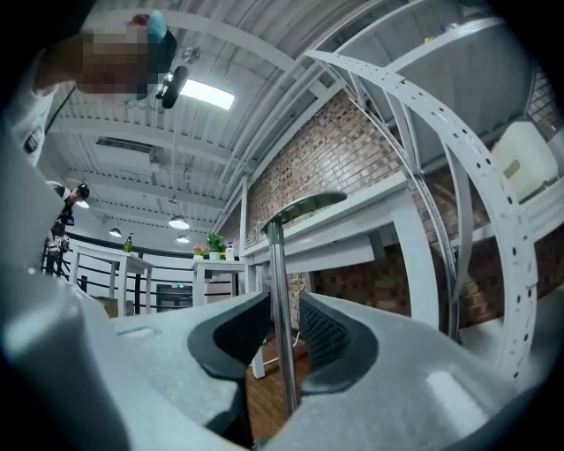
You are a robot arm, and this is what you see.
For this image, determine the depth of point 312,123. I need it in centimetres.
135.7 cm.
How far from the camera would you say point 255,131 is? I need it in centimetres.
207.8 cm.
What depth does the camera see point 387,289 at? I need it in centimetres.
58.7 cm.
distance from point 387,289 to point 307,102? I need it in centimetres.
248.9 cm.
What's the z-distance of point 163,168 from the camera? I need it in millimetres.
2162 mm.
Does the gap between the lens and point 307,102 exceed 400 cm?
No.
